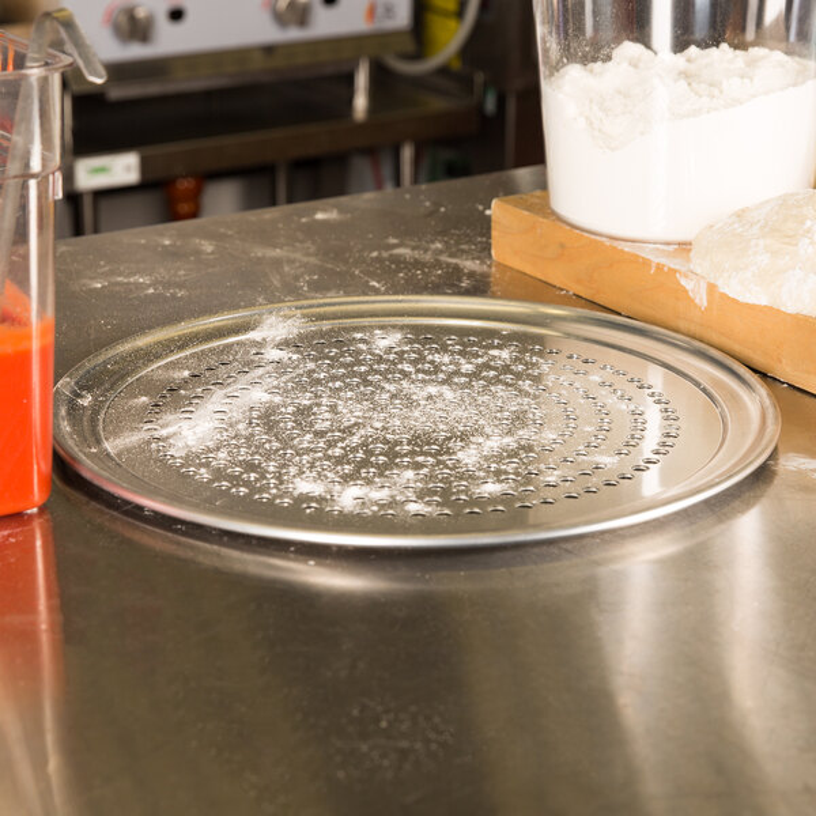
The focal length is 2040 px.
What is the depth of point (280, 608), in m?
0.969
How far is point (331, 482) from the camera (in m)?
1.028
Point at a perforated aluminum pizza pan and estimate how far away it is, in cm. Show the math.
Location: (414, 422)
Endpoints: (55, 422), (778, 422)
Apparent size = 778 − 55 = 723 px
True size ≈ 38.0 cm
Distance = focal length × true size / apparent size = 2040 × 38.0 / 723 = 107.2 cm
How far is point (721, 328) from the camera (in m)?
1.139
